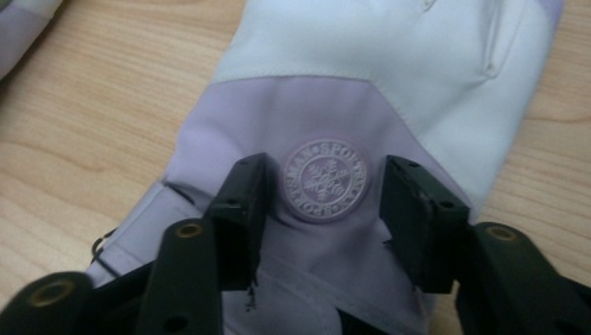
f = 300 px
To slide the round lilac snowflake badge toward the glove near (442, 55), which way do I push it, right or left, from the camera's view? right
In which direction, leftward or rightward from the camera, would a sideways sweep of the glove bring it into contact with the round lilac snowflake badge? leftward
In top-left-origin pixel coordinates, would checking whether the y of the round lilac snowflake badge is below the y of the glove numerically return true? no
